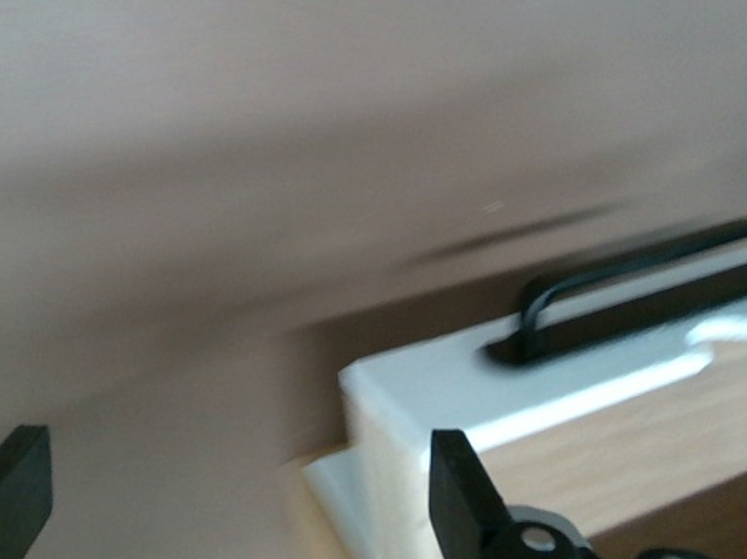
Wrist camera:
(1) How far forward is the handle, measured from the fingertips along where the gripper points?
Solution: About 0.151 m.
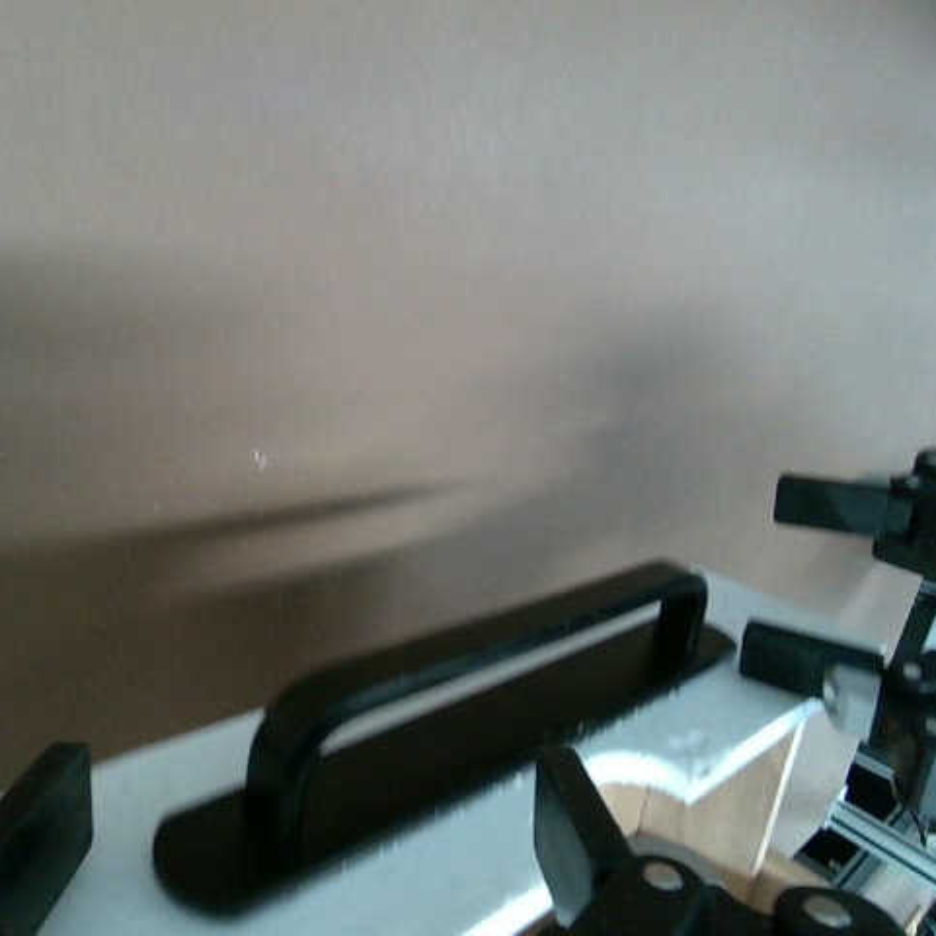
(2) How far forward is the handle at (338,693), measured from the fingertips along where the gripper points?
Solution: About 0.028 m.
